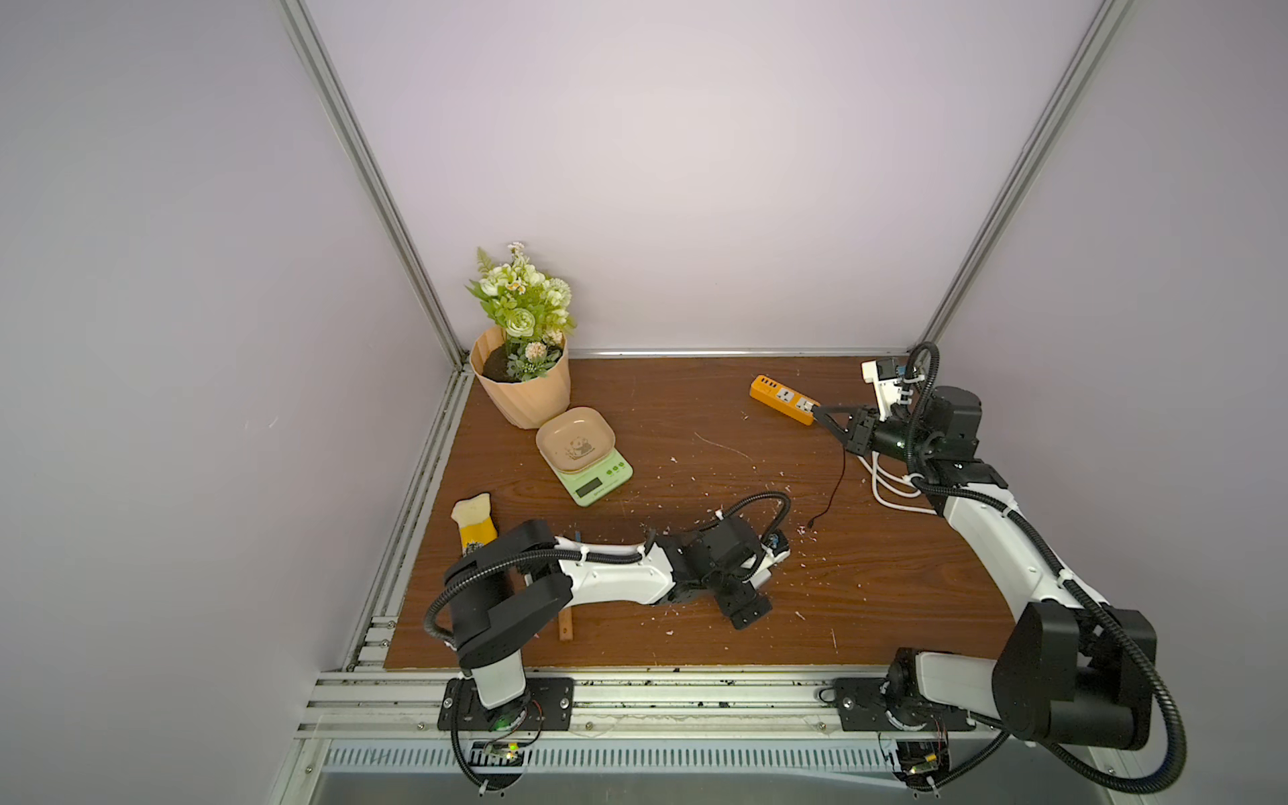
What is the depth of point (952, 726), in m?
0.724
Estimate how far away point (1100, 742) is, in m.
0.413
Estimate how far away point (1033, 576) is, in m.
0.459
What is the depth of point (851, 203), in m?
0.961
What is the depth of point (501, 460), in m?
1.056
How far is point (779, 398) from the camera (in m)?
1.110
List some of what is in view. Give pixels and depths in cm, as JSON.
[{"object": "beige panda scale bowl", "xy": [575, 438], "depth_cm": 102.8}, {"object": "aluminium front rail frame", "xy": [610, 704], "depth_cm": 76.6}, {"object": "green white artificial flowers", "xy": [532, 309], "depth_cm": 94.0}, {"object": "beige flower pot", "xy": [545, 401], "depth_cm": 99.2}]
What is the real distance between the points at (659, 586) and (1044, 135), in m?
0.969
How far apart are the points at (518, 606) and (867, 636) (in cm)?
64.5
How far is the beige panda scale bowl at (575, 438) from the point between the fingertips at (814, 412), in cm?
49.4
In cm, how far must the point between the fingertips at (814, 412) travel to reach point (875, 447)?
11.1
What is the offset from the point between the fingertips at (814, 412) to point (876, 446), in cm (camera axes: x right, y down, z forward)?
6.8, 4.8, -7.4
